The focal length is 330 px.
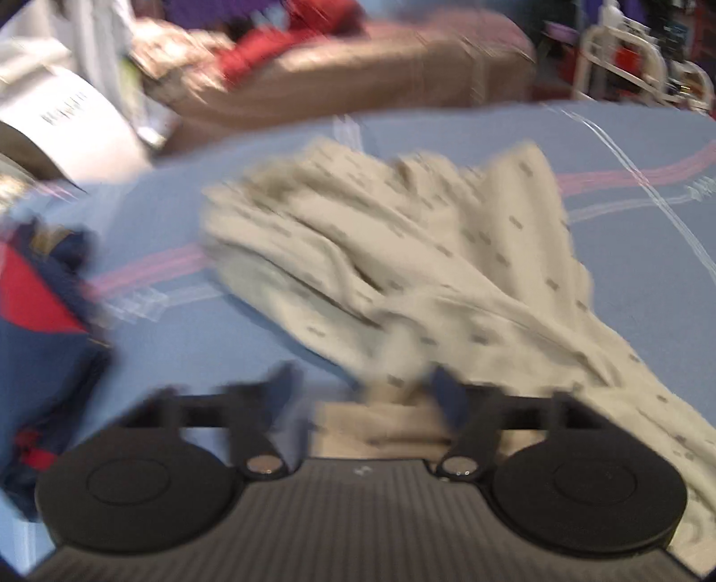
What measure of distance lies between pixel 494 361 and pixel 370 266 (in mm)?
89

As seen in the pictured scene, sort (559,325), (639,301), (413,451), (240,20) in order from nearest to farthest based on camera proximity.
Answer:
1. (413,451)
2. (559,325)
3. (639,301)
4. (240,20)

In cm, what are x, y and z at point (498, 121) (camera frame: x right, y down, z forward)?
(16.1, -19.7, 33.3)

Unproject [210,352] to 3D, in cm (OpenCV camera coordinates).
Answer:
(-9.4, 4.0, 18.9)

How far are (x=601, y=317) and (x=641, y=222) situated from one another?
0.130 m

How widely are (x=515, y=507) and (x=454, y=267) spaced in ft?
0.452

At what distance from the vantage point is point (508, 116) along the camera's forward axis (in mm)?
341

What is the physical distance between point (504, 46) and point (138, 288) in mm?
1138

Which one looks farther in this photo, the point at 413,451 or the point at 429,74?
the point at 429,74

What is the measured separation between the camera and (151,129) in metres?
0.769

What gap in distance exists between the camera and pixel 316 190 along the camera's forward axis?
8.87 inches

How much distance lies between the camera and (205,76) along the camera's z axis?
2.566 feet

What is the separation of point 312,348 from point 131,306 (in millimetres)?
161

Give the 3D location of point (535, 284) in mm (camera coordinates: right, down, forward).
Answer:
(93, -2, 162)

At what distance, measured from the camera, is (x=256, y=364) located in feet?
0.601

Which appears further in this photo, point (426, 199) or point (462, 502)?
point (426, 199)

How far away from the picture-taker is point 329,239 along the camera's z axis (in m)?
0.204

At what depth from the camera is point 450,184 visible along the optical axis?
22.3 cm

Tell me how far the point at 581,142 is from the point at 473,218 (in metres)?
0.237

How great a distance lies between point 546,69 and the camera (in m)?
2.040

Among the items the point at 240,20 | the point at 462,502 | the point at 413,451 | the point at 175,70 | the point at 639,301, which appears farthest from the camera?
the point at 240,20

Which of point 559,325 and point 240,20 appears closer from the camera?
point 559,325

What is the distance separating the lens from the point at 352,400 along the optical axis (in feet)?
0.532
